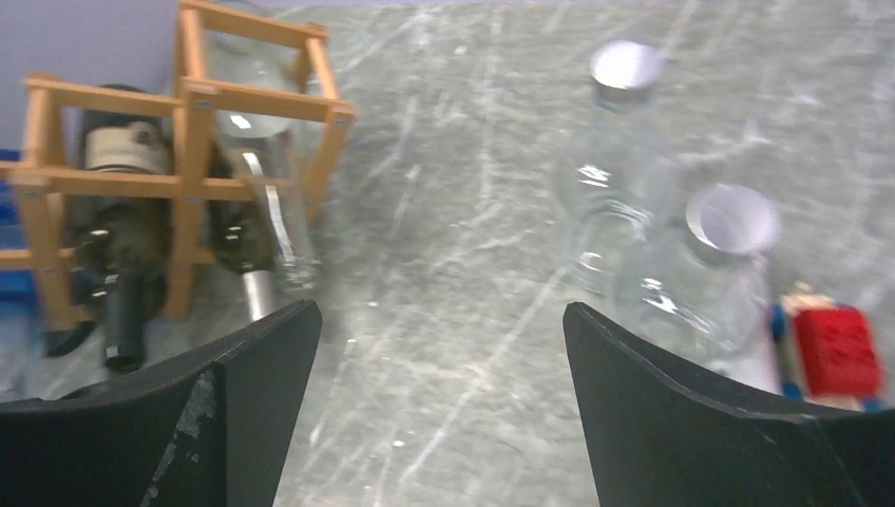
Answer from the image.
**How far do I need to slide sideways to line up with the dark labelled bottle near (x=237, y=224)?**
Something like 0.21 m to the left.

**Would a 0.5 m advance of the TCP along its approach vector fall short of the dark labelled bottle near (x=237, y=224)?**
No.

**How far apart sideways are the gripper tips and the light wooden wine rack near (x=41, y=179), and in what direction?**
Should be 0.30 m to the left.

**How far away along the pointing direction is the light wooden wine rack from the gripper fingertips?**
Roughly 0.18 m ahead of the tips.

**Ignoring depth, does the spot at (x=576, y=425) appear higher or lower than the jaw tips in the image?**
In the image, the spot at (x=576, y=425) appears lower than the jaw tips.

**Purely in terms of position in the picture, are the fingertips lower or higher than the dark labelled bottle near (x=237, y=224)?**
In the picture, the fingertips appear lower than the dark labelled bottle near (x=237, y=224).

